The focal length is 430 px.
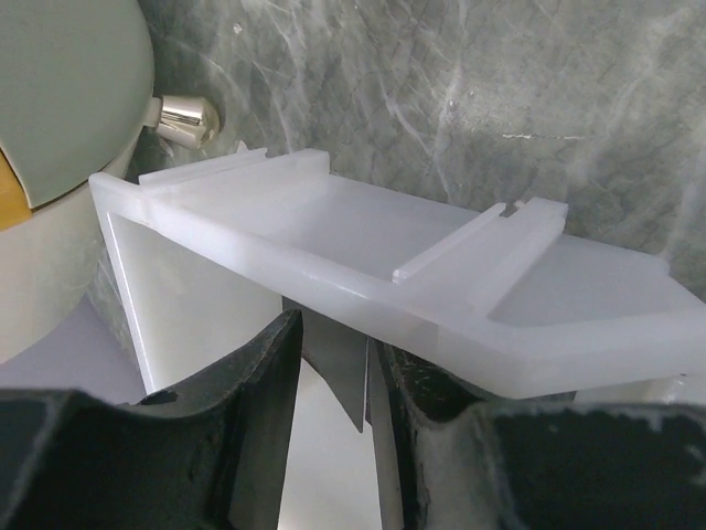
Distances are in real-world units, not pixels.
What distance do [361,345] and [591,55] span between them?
0.396 feet

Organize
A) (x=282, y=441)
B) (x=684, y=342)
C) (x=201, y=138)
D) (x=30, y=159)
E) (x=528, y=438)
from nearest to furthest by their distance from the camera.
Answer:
(x=528, y=438) < (x=684, y=342) < (x=282, y=441) < (x=30, y=159) < (x=201, y=138)

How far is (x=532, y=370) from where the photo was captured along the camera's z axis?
0.064 meters

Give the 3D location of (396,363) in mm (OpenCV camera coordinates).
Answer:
(10, 21, 95)

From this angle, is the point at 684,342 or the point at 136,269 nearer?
the point at 684,342

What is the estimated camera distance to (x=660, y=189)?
0.110m

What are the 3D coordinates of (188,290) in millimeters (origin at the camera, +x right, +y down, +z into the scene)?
(-62, 9, 164)

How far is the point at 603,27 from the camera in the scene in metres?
0.105

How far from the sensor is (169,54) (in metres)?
0.217

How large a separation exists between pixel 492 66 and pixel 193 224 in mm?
95

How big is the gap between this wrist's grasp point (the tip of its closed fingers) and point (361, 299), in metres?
0.072

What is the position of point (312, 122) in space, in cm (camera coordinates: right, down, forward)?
(-1.6, -5.9, 17.5)

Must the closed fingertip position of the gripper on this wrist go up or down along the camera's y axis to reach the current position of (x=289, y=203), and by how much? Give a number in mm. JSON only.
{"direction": "up", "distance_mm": 39}

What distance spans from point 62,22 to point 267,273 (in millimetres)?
140

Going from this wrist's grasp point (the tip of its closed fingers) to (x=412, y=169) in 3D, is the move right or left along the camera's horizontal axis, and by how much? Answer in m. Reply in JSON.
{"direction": "right", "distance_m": 0.020}

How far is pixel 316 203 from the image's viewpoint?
137 mm

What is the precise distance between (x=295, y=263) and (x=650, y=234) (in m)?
0.096

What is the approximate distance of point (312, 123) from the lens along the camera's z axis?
0.175 meters

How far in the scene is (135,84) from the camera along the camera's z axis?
16.6 centimetres

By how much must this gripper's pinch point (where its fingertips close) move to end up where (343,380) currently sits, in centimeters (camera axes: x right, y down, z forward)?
(-0.5, 3.1, 4.3)

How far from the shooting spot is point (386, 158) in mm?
159

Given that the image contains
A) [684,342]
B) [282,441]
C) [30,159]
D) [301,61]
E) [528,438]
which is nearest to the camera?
[528,438]

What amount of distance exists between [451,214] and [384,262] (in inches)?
1.98

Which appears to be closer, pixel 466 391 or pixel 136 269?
pixel 466 391

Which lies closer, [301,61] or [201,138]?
[301,61]

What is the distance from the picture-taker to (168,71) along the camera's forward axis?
22.3cm

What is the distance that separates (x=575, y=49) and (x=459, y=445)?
0.114m
